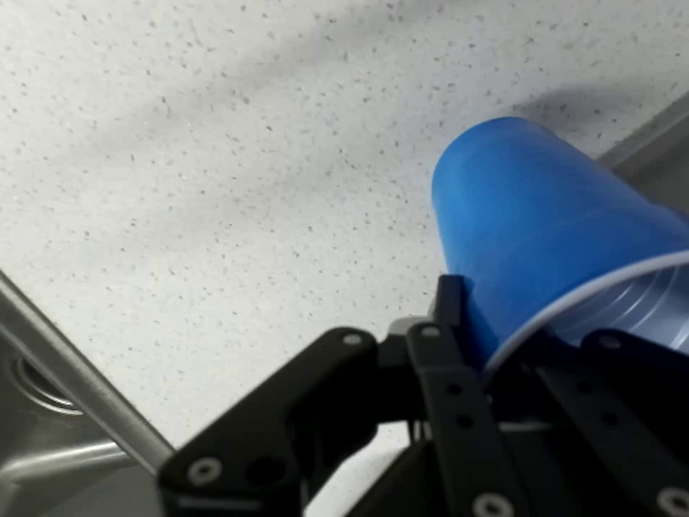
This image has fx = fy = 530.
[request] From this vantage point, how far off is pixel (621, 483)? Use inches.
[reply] Roughly 3 inches.
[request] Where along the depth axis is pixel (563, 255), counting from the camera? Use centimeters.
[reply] About 12 centimeters.
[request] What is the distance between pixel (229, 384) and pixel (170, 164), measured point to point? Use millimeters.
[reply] Around 170 millimeters, point to point.
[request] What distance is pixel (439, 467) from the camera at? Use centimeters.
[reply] Maybe 8 centimeters.
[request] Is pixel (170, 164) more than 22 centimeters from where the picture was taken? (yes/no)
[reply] yes
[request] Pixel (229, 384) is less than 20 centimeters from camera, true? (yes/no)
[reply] no
